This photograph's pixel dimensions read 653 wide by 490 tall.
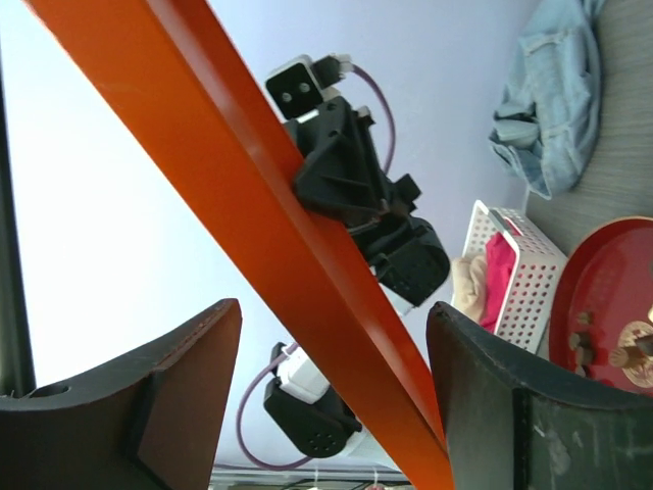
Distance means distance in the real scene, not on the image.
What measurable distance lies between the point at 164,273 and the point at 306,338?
768mm

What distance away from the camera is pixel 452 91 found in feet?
2.609

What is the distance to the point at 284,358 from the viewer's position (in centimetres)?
52.7

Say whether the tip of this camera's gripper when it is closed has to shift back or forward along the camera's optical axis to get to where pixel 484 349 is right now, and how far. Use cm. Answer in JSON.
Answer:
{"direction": "back", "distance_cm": 5.5}

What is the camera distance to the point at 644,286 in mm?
473

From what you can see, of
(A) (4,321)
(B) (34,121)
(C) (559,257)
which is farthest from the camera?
(A) (4,321)

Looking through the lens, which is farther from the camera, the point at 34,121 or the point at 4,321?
the point at 4,321

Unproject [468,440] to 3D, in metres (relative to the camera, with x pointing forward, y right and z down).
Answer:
(0.098, 0.032, 0.044)

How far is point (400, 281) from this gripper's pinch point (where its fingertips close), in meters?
0.293

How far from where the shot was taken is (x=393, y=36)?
0.768 meters

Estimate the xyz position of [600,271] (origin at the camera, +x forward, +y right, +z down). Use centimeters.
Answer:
(55.1, 35.1, 3.3)

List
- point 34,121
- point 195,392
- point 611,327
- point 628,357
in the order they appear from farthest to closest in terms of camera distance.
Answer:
point 34,121 → point 611,327 → point 628,357 → point 195,392

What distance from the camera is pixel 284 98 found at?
14.72 inches

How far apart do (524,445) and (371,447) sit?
0.549 m

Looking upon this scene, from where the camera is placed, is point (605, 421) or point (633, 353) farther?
point (633, 353)

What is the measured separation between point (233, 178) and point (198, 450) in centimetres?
7.1

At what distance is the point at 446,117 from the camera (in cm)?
80.7

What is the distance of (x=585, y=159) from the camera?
591mm

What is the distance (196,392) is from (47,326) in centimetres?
93.7

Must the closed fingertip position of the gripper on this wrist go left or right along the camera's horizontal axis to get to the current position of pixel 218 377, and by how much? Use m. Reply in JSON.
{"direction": "left", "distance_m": 0.031}

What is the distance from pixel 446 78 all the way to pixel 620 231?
420 millimetres

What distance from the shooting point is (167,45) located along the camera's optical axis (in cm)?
11.0

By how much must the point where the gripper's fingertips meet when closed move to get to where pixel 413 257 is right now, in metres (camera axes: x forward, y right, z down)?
(0.271, 0.082, -0.008)

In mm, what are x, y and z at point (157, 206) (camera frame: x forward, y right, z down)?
(826, -312, -71)

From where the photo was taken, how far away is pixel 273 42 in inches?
30.06

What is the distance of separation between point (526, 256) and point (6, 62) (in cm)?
90.2

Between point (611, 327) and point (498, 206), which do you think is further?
point (498, 206)
